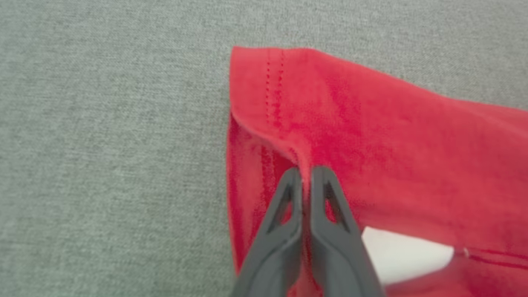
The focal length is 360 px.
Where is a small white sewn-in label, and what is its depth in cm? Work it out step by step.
Location: (408, 258)
Edge pixels: (399, 281), (409, 236)
Size in the image = sqrt((409 - 399)^2 + (281 - 236)^2) = 46 px
Actual size: about 1.5 cm
Distance = focal length * actual size / size in the image = 360 * 1.5 / 46 = 11.7 cm
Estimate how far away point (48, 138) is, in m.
0.125
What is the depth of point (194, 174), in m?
0.125
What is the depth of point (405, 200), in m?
0.119
